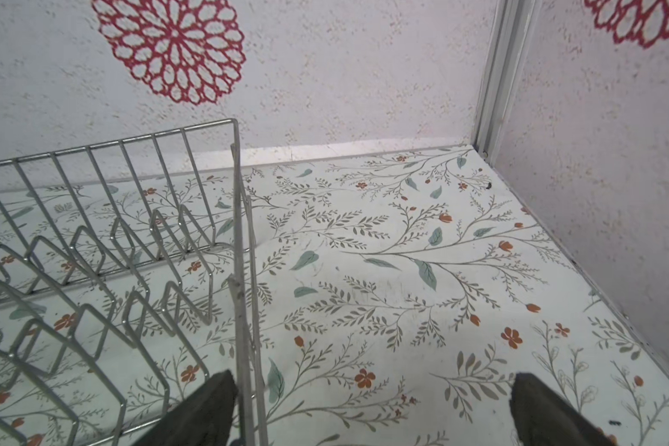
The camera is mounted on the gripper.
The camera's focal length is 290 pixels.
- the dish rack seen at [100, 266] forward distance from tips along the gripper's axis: 7.7 in
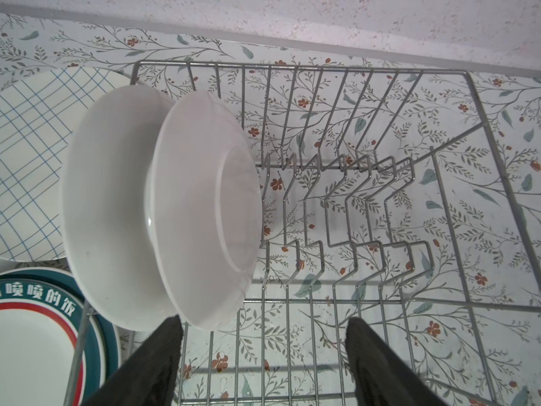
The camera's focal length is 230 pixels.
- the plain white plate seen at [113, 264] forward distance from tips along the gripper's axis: 1.5 in
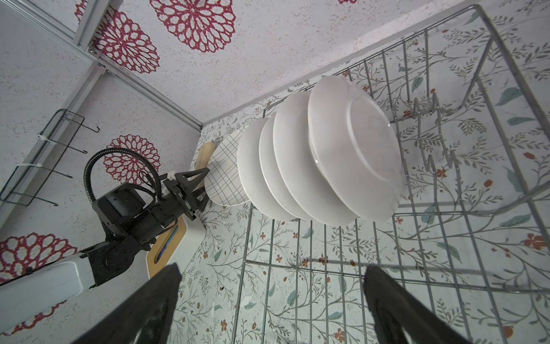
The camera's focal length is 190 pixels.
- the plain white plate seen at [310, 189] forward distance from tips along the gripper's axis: 5.4 in
